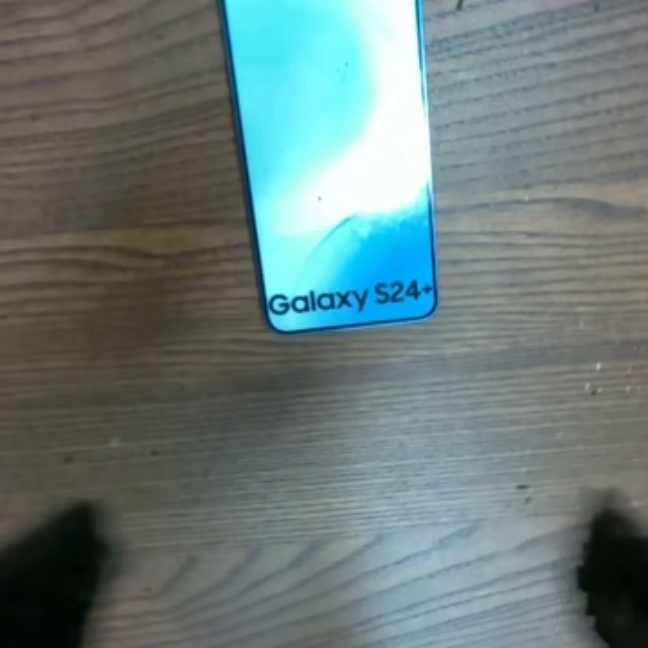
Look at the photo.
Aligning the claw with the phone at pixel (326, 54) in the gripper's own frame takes 10 mm to the left and 67 mm up.
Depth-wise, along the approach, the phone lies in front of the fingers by 174 mm.
